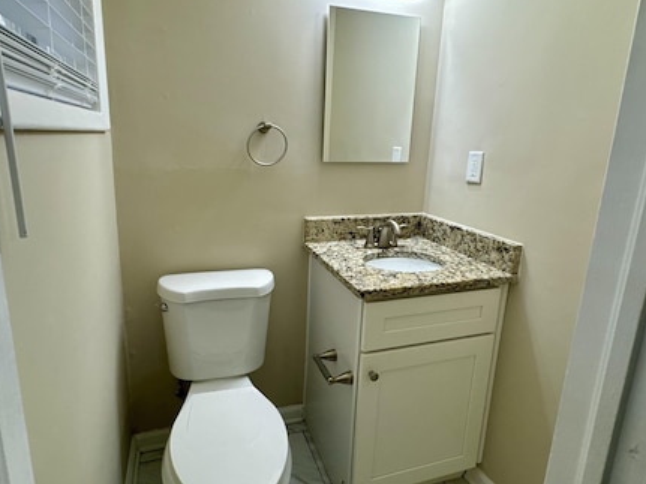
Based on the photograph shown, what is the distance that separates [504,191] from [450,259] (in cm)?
32

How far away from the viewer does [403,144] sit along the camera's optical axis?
175cm

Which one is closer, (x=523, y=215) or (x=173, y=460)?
(x=173, y=460)

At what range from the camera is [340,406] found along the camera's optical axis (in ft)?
4.82

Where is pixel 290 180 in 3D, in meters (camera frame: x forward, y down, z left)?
(1.63, -0.26, 0.14)

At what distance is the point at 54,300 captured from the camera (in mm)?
622

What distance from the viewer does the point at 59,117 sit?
656mm

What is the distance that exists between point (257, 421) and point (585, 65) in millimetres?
1438

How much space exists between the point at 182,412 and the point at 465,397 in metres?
1.00

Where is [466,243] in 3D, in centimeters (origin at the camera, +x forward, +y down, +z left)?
(162, 0, -57)

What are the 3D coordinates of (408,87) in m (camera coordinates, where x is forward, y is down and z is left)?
(1.69, -0.66, -0.36)

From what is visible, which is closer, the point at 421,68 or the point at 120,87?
the point at 120,87

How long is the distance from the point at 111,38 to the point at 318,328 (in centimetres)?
133

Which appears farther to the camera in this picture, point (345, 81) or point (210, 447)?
point (345, 81)

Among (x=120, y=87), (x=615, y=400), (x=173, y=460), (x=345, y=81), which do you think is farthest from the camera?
(x=345, y=81)

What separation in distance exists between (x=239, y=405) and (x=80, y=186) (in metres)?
0.89

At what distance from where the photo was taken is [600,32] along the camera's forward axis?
3.57ft

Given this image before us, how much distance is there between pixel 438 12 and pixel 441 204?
809mm

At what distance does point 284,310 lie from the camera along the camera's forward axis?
5.87 ft

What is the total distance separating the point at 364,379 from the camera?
132cm

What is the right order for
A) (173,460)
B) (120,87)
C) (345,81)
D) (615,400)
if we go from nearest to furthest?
(615,400)
(173,460)
(120,87)
(345,81)

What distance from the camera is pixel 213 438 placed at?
3.96ft

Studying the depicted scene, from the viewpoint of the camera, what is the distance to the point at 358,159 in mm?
1705
